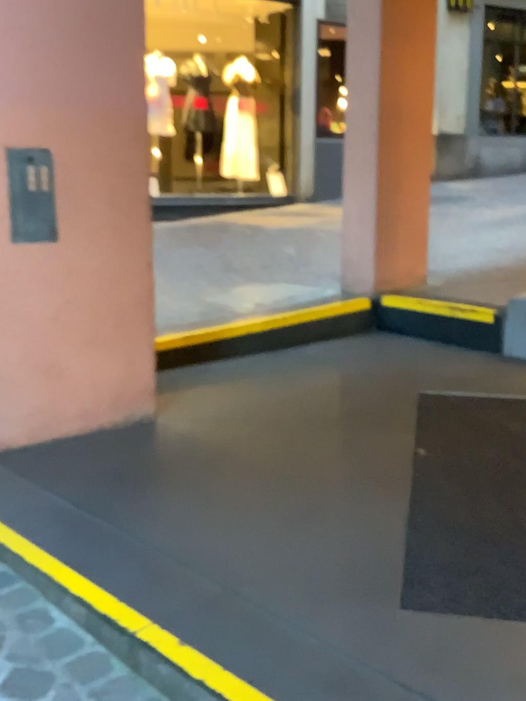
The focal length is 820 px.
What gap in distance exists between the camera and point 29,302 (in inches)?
109

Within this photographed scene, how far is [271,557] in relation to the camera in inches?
79.8

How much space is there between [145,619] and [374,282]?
3.48 meters

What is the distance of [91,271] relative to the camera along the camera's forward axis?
9.47 ft

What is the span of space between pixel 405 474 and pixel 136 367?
1.08 metres

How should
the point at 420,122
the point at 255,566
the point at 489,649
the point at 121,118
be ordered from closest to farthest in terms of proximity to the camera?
the point at 489,649, the point at 255,566, the point at 121,118, the point at 420,122

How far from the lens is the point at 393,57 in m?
4.72

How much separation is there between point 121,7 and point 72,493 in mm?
1623

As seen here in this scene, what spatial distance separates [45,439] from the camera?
2868 mm

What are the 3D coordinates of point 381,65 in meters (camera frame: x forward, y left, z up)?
(4.73, -0.70, 1.67)

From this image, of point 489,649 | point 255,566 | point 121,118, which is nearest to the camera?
point 489,649

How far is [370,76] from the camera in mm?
4807

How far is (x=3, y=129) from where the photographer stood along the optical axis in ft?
8.53

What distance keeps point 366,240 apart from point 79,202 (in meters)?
2.49

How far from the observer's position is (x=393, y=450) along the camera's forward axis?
2.77 metres

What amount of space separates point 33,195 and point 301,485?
1285 millimetres

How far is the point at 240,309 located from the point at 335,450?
7.12 feet

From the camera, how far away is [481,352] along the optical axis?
13.7 ft

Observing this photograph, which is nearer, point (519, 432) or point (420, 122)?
point (519, 432)

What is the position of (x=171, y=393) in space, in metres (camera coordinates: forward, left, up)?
(3.47, 0.38, -0.18)

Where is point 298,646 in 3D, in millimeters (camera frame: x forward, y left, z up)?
(1662, -70, -585)

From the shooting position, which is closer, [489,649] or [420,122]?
[489,649]
